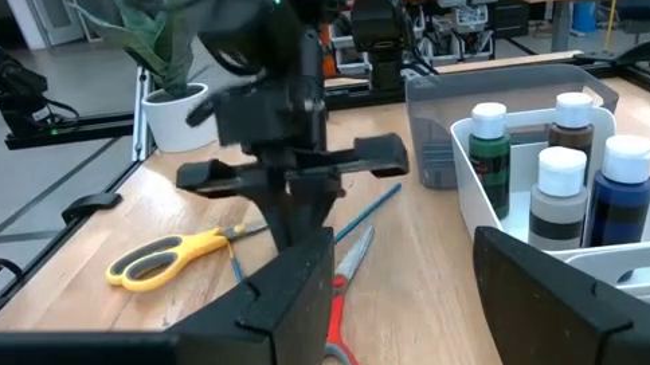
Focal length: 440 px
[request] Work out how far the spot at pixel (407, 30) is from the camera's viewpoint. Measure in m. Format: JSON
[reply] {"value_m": 0.65}
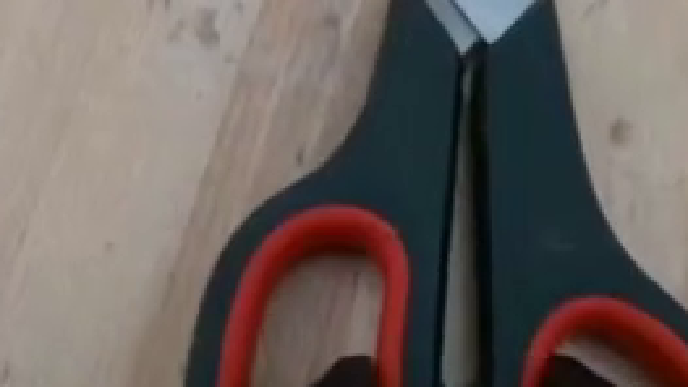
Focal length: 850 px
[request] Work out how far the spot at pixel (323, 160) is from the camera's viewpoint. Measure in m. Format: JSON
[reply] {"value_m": 0.10}
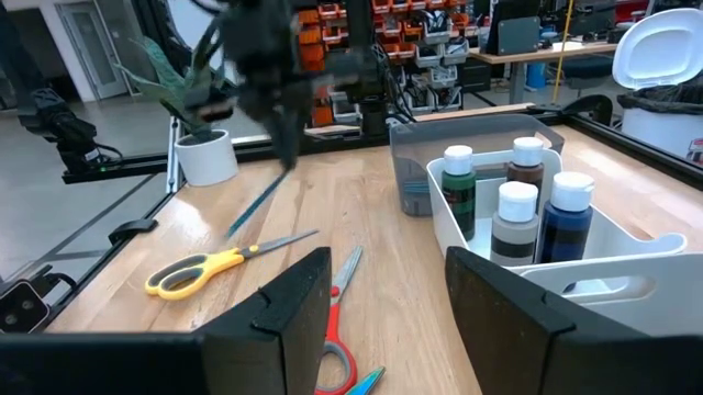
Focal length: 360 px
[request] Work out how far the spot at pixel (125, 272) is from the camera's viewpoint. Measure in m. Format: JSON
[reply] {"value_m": 0.41}
